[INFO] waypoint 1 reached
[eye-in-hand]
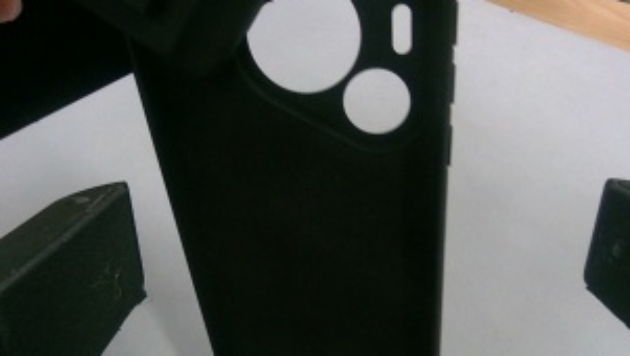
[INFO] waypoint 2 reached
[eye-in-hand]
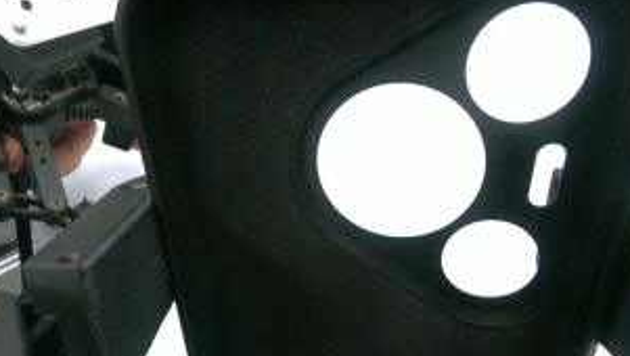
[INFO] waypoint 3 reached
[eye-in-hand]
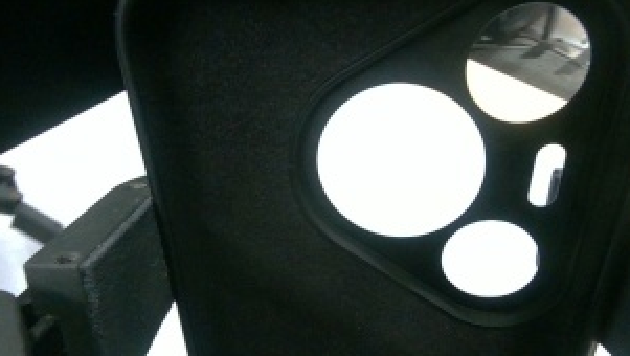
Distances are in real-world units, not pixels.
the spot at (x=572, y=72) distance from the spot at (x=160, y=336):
157.2 centimeters
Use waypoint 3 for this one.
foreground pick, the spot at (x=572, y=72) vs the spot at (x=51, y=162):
The spot at (x=51, y=162)
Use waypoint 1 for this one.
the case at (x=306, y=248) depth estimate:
12.9 centimeters
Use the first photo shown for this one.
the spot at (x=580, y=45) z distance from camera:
35.7 centimeters
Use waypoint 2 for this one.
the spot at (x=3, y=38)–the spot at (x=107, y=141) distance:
8.4 centimeters
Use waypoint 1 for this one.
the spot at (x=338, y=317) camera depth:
13.7 centimeters
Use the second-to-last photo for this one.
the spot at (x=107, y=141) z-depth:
28.3 centimeters
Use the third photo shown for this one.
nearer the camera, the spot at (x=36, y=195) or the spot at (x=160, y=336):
The spot at (x=160, y=336)
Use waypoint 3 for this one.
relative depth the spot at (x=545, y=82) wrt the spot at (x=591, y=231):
138.9 centimeters
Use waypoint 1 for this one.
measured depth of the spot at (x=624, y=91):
31.5 centimeters
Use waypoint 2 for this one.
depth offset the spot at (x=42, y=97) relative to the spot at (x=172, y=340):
-4.1 centimeters
